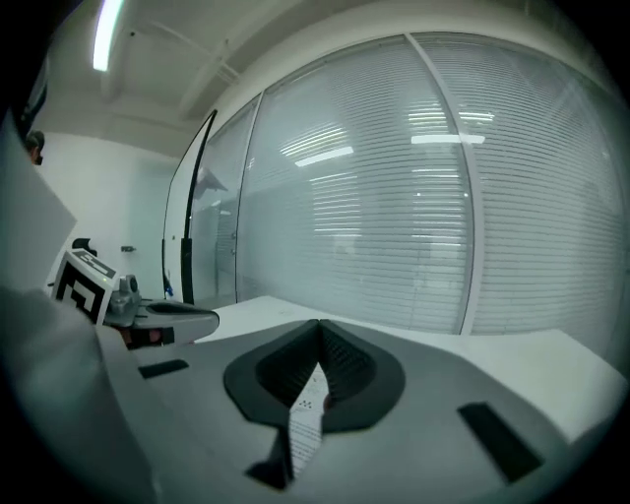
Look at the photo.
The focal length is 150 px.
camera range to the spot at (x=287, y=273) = 0.612m
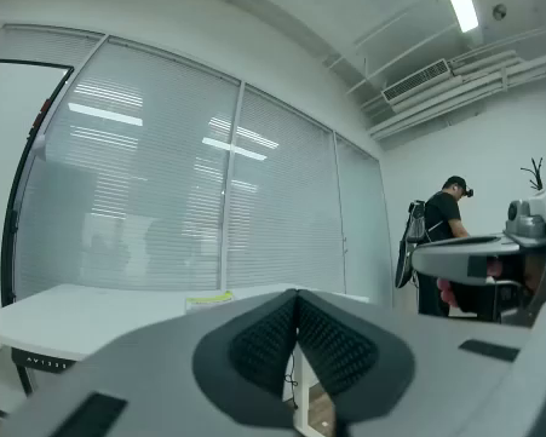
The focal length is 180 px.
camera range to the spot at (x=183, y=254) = 0.857m
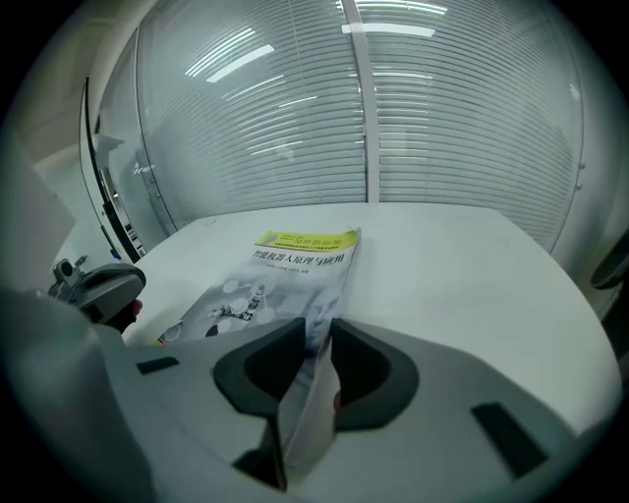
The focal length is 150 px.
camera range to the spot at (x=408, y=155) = 0.319m
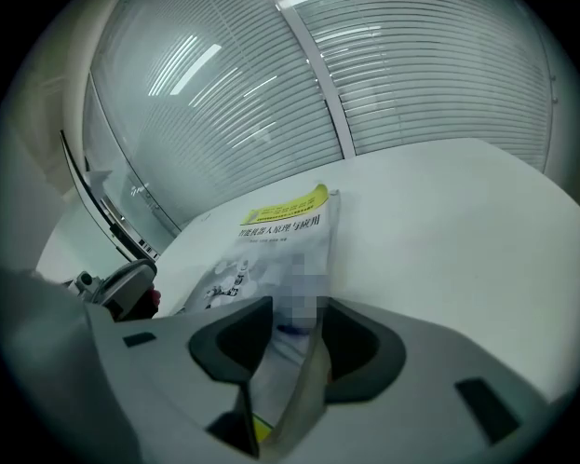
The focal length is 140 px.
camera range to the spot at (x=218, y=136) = 0.391m
